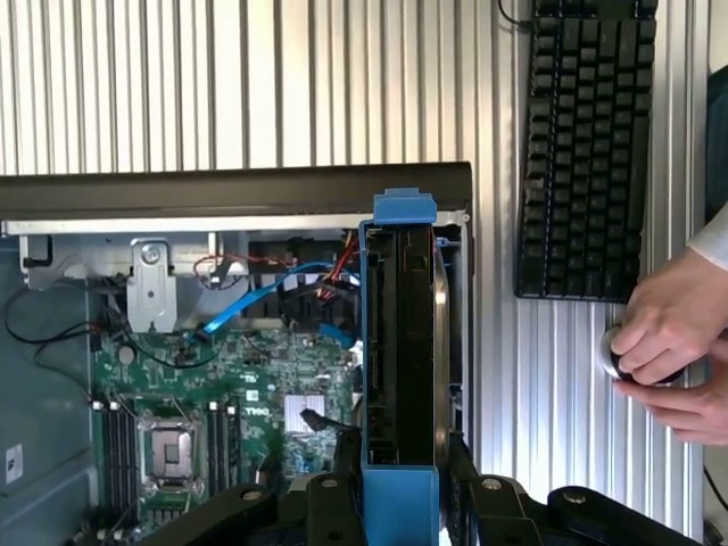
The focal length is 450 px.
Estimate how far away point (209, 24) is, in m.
0.515
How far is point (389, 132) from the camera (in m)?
0.503
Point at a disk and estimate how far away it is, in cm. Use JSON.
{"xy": [398, 341], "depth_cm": 12.7}
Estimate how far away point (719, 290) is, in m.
0.367
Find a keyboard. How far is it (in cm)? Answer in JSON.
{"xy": [585, 148], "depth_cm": 45.3}
